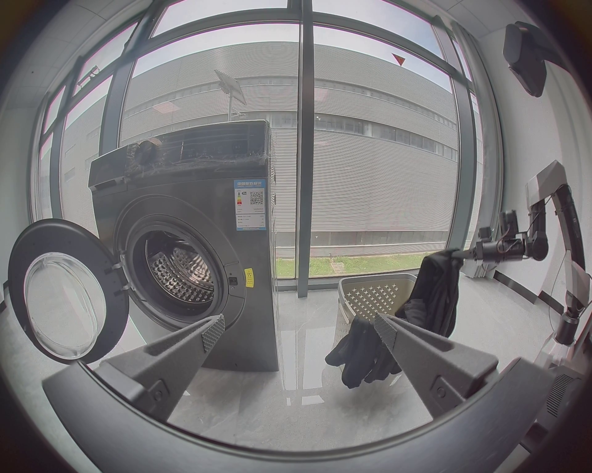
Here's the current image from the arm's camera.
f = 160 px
Input: At what distance from the camera does the spot at x=166, y=268 appear, in centimetres?
Output: 51
Input: Is the spot at x=154, y=211 out past 10 cm from the camera? Yes or no?
Output: yes
Input: The spot at x=328, y=102 is less than 31 cm from camera, true? Yes or no?
Output: no
Input: Need depth of the spot at x=310, y=351 from the camera. Give it in centimetres.
Output: 64
Input: Depth reading at the spot at x=366, y=259, in centimetres?
Output: 115
Input: the depth at the spot at x=257, y=150, in centimetres?
Output: 29
Input: Estimate the distance between the camera and the spot at x=395, y=117. Give it in centimetres.
Output: 83
Input: Work out how far the spot at x=257, y=150 is from the spot at x=395, y=117. Give it in centimetres.
Output: 114
